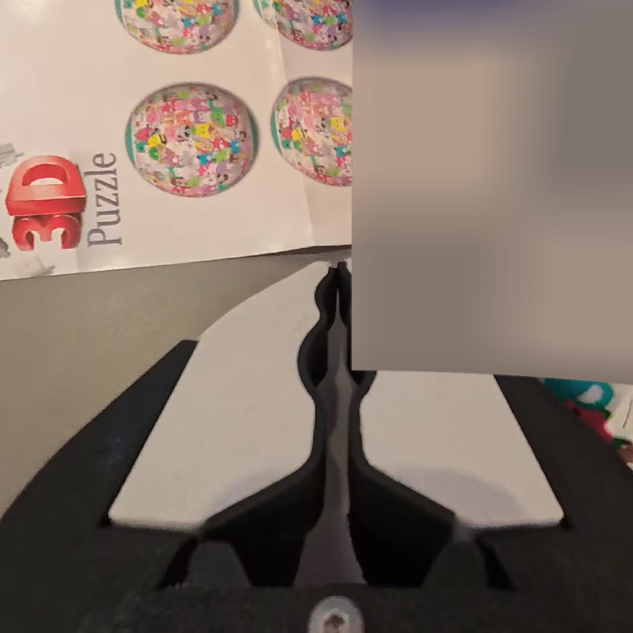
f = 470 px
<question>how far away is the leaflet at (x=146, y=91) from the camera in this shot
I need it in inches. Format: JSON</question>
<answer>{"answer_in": 6.7}</answer>
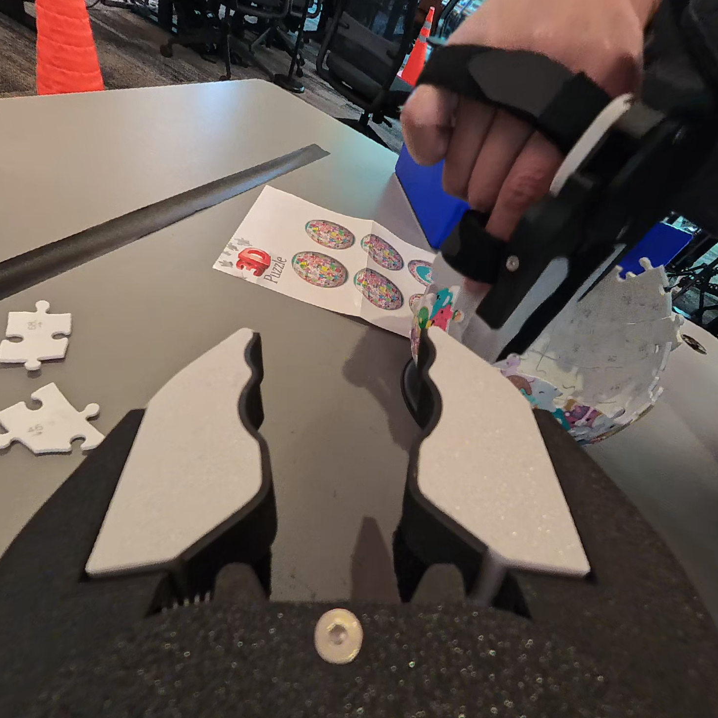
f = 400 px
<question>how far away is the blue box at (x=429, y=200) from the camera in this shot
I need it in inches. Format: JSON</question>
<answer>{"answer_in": 16.8}</answer>
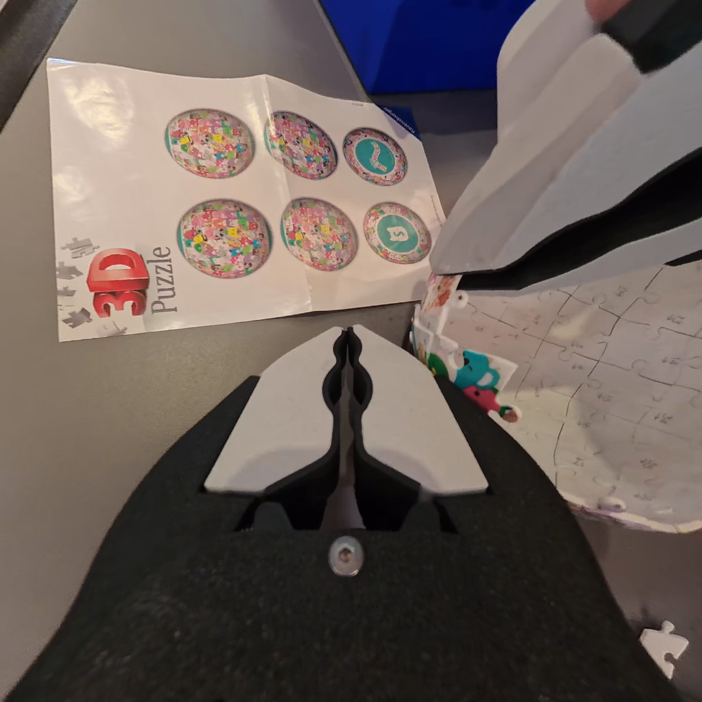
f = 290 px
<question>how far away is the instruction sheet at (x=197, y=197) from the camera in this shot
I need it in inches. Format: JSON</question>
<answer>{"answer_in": 6.0}</answer>
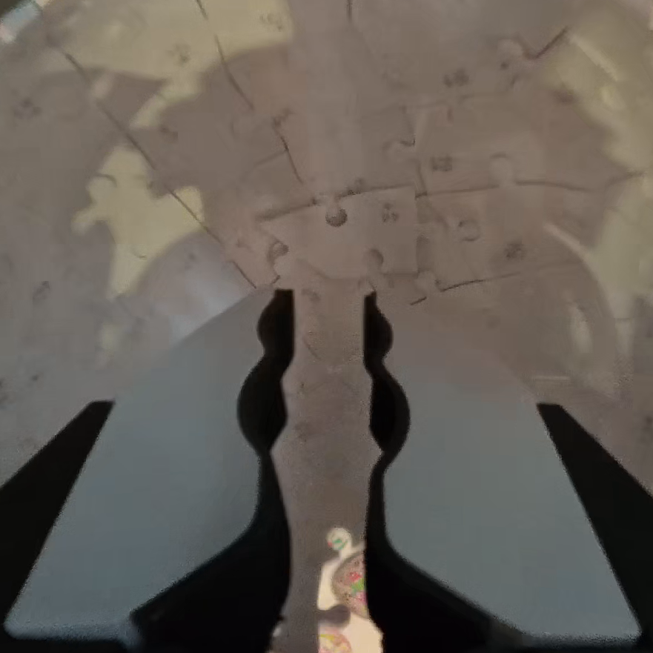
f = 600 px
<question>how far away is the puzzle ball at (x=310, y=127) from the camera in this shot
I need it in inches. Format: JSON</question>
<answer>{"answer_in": 5.2}</answer>
